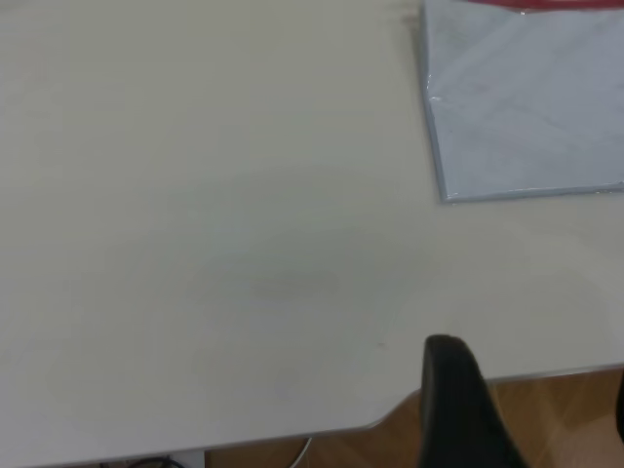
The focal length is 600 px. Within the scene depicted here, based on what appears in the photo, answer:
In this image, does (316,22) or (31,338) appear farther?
(316,22)

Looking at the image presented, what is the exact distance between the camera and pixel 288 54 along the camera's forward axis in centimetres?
60.8

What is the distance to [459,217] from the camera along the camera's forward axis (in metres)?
0.529

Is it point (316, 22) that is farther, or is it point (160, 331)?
point (316, 22)

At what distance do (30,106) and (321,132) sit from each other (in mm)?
276

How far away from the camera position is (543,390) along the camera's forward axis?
1.366 meters

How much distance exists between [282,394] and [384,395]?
0.257ft

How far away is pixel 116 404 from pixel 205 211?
0.573ft

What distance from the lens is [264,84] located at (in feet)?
1.936

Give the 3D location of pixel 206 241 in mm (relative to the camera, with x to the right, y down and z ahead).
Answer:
(-97, 0, 514)

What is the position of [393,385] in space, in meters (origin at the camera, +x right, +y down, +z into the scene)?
(0.058, 0.112, 0.463)

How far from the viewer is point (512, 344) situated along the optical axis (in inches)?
18.90

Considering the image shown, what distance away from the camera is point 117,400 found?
45.3cm

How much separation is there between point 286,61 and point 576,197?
1.005ft

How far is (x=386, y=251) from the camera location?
51.4 cm

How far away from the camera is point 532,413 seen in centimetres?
134.2
